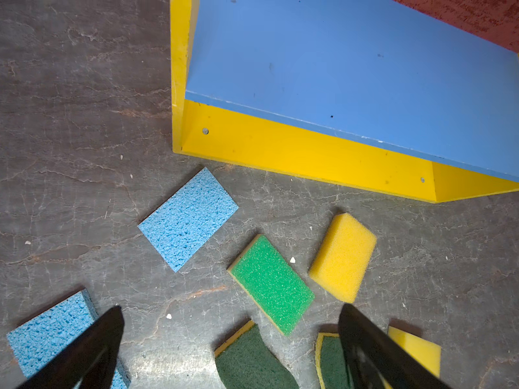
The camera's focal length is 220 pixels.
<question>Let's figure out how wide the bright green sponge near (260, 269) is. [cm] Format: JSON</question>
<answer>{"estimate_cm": 7}</answer>
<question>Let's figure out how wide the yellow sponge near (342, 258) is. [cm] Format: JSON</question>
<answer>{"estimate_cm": 8}</answer>
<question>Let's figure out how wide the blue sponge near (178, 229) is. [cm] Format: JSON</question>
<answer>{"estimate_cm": 7}</answer>
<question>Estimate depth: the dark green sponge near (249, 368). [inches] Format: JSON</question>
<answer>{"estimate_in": 11}</answer>
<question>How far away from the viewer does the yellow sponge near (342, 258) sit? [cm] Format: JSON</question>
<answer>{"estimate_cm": 33}</answer>
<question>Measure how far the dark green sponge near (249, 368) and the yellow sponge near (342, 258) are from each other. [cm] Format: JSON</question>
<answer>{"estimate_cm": 19}</answer>
